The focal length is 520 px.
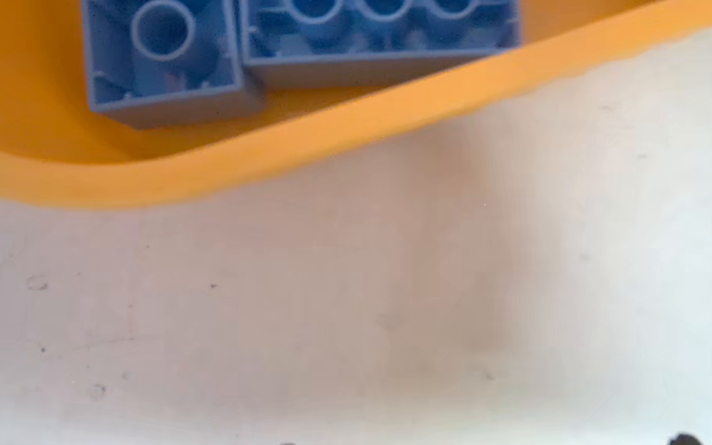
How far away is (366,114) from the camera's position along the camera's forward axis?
3.06 inches

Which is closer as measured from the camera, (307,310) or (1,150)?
(1,150)

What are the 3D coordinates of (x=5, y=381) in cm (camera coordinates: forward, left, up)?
(15.0, 8.2, -3.5)

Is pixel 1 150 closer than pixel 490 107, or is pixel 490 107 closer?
pixel 1 150

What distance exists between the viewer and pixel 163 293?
0.147m

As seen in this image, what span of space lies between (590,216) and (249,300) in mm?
94

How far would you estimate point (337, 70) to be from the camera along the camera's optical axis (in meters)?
0.124

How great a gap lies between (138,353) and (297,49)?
81 millimetres

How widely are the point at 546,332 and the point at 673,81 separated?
0.258 ft

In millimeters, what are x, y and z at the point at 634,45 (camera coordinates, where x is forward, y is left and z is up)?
(75, -45, 27)

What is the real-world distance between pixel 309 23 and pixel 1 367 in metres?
0.109

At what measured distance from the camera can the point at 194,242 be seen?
0.483 ft

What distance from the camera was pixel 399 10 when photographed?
118mm

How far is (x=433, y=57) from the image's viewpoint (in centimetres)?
11.7

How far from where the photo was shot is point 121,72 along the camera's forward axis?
0.423ft

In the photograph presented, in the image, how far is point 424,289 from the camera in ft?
0.461

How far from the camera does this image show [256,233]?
146 mm

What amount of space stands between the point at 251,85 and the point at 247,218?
0.036 m

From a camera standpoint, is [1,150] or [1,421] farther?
[1,421]

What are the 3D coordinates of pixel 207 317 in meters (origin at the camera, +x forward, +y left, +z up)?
(0.146, 0.036, -0.022)

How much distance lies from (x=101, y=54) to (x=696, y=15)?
4.71 inches
